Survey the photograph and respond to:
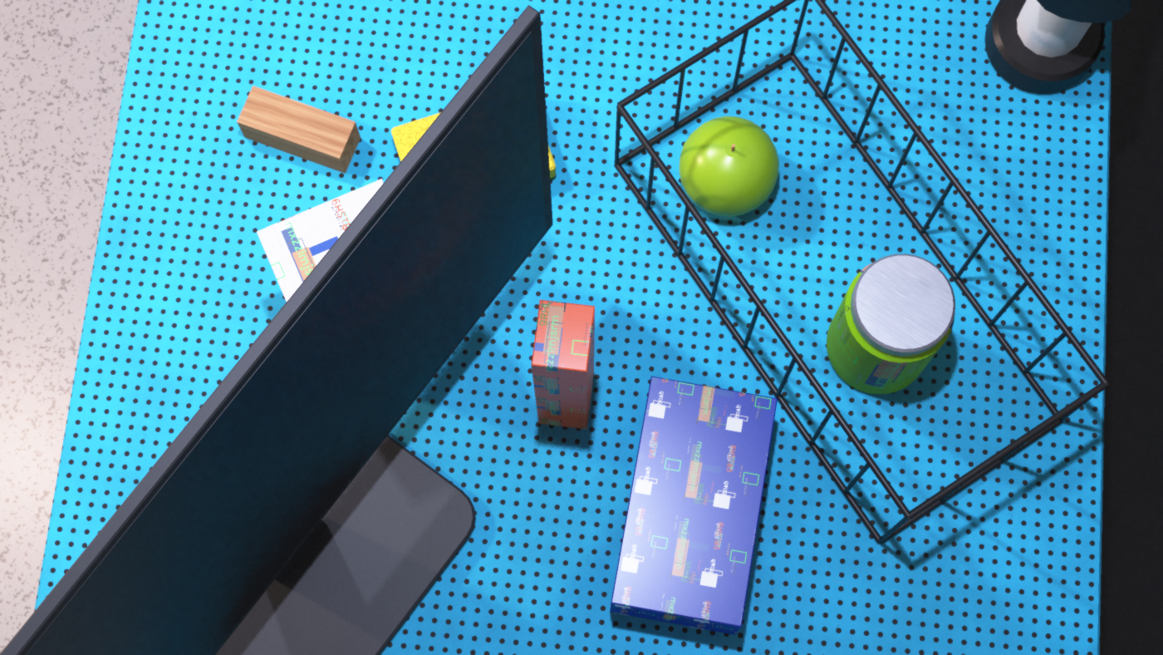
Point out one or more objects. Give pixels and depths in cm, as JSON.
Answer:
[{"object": "jar", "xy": [890, 323], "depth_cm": 126.6}]

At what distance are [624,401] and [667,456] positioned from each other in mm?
91

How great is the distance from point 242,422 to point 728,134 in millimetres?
539

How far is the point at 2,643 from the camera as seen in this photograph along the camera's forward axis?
2.125m

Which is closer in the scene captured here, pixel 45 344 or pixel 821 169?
pixel 821 169

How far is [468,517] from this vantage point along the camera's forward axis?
4.437ft

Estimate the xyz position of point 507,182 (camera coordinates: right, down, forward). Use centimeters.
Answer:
(-4.7, -9.2, 113.5)

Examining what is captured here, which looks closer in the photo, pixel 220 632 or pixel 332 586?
pixel 220 632

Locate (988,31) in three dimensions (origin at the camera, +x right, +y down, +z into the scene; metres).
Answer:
(0.330, -0.240, 1.442)

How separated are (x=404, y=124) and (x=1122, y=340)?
0.720 m

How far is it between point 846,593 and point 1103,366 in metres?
0.272

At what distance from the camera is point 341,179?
4.699 feet

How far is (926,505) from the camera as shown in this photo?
4.044ft

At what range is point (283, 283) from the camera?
4.029 ft

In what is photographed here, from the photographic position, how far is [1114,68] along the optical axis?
1794mm

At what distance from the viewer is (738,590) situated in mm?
1283

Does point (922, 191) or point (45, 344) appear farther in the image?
point (45, 344)

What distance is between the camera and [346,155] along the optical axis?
1.418m
